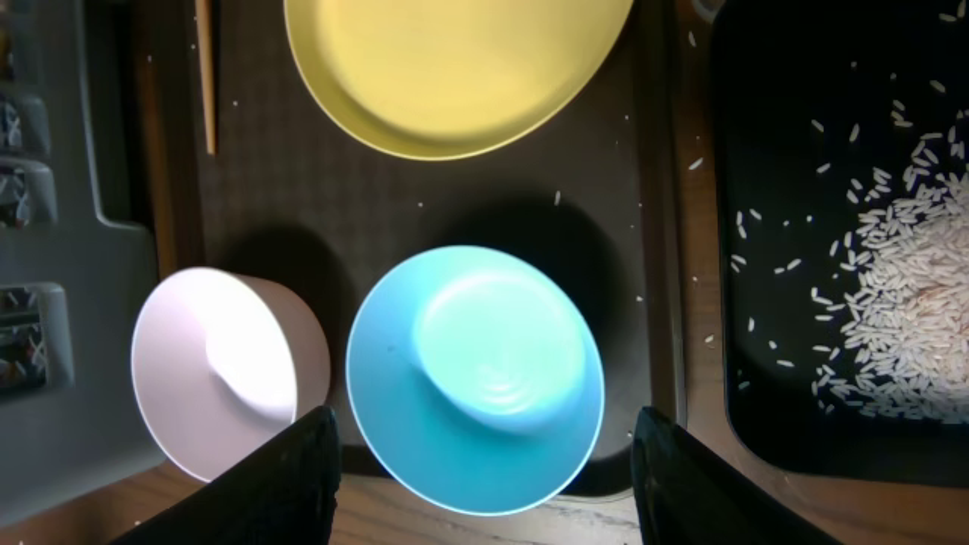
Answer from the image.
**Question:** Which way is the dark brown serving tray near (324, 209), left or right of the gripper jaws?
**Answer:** Going by the photo, left.

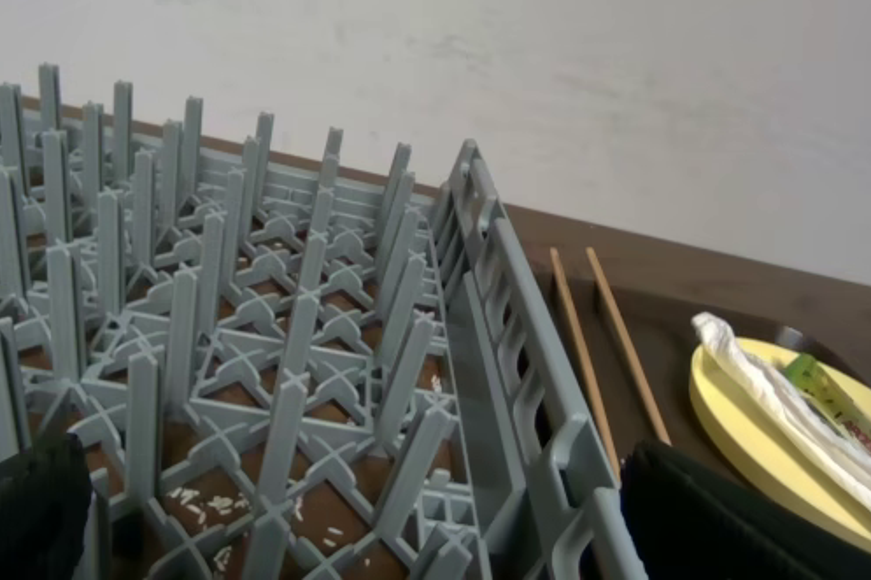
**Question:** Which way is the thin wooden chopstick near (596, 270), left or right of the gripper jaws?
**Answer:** Going by the photo, right.

